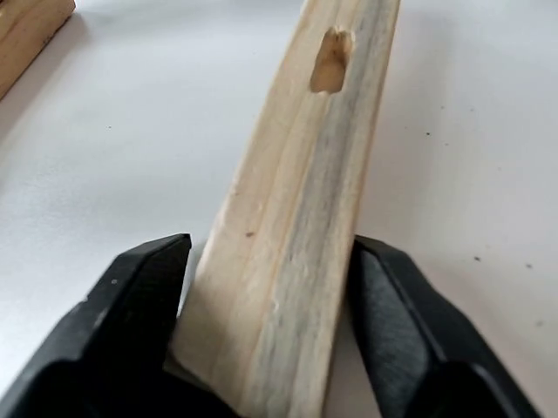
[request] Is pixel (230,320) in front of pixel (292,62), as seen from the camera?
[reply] yes
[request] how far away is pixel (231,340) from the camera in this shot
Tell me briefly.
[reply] Somewhere near 6.8 cm.
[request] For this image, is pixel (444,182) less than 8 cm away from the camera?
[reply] no
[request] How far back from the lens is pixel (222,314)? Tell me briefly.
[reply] 7.2 cm, roughly.
